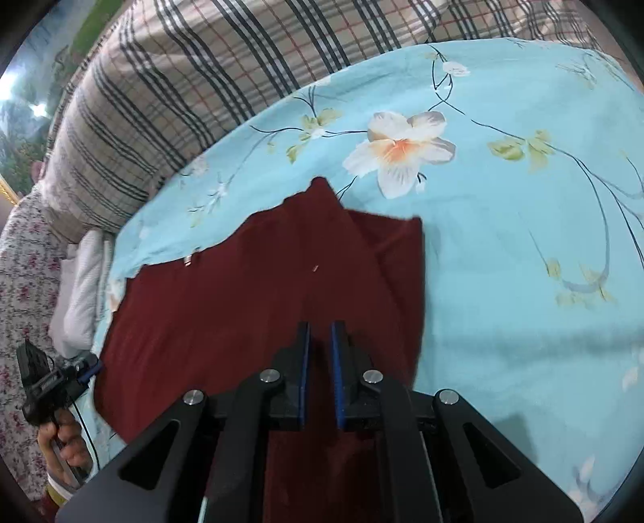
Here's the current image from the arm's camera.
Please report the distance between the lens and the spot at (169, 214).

37.2 cm

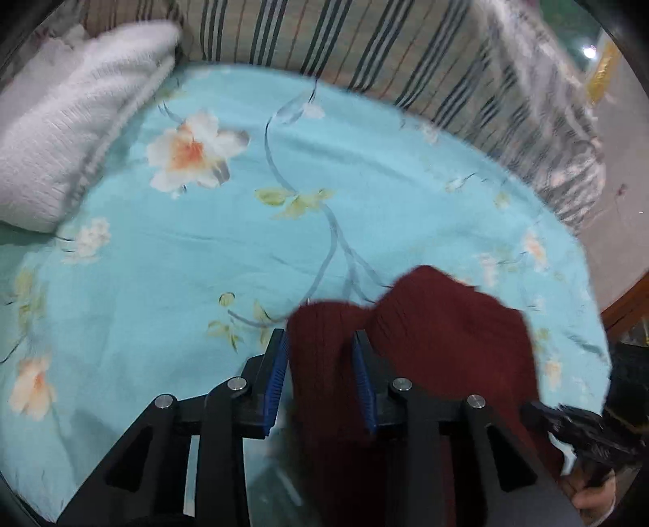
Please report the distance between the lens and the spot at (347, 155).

26.1 cm

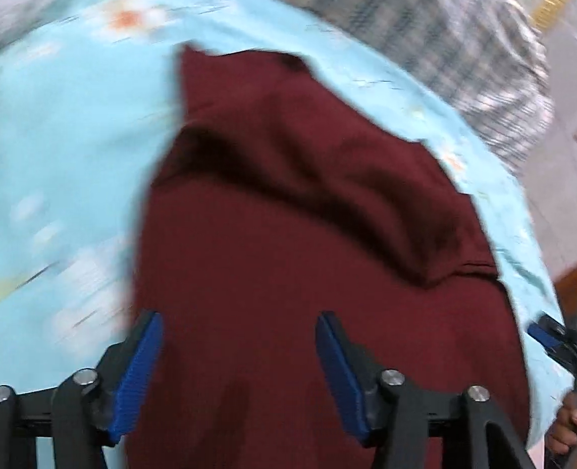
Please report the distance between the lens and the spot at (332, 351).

9.7 cm

